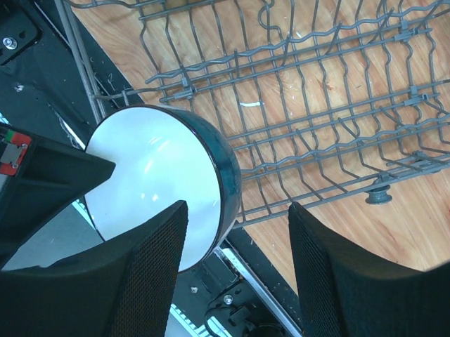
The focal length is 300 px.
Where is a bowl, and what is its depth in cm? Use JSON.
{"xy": [171, 154], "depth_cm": 23.0}
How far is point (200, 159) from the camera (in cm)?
22.0
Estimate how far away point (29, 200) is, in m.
0.17
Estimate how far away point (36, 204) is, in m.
0.17
